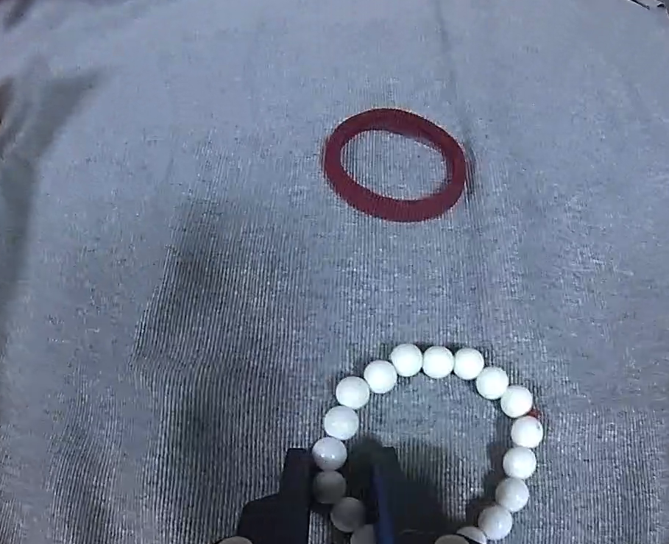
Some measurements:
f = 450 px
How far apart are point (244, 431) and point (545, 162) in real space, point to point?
16.1 centimeters

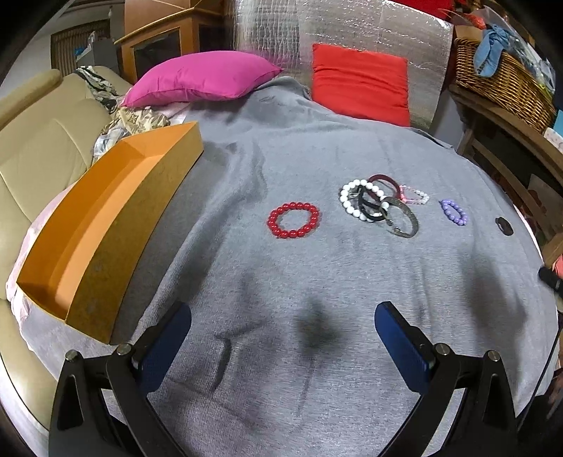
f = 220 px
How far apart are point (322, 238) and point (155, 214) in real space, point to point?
20.6 centimeters

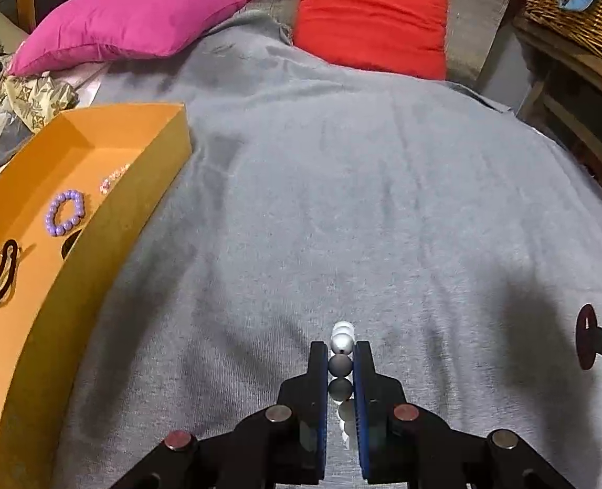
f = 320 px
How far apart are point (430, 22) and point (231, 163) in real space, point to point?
71.1 centimeters

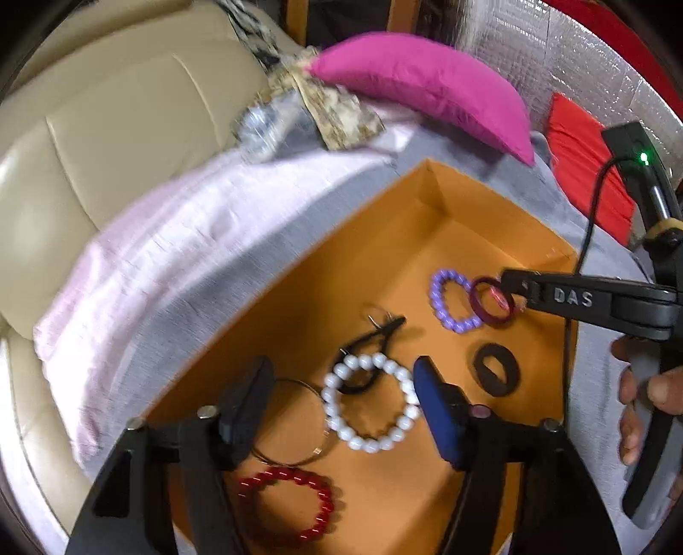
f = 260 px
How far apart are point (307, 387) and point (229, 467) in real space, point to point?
10.7 centimeters

